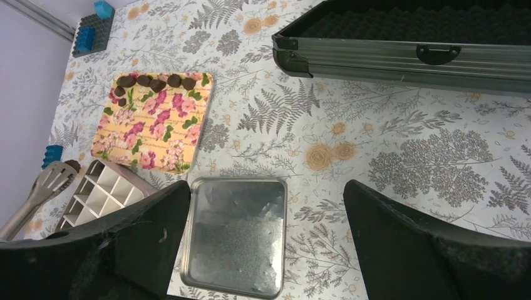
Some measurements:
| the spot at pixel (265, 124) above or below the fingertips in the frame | above |
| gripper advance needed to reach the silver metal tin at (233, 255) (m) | 0.075 |
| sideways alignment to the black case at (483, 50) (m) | right by 0.179 |
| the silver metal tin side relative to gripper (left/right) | left |
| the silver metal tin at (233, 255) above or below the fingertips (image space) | below |
